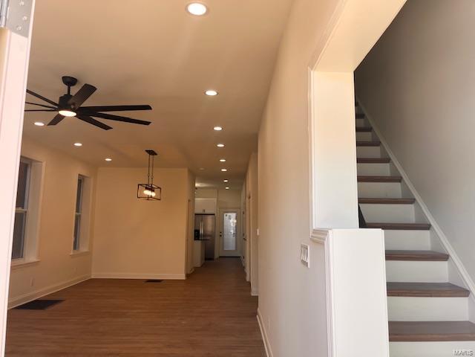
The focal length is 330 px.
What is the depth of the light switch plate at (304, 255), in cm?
170.7
